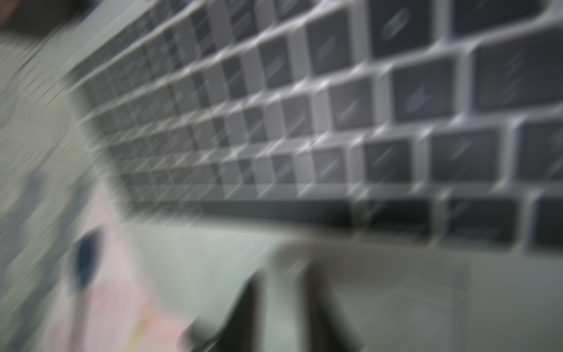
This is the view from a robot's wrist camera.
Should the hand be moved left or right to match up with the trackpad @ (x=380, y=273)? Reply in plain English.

Relative to the gripper, the trackpad @ (x=380, y=273) is on the right.

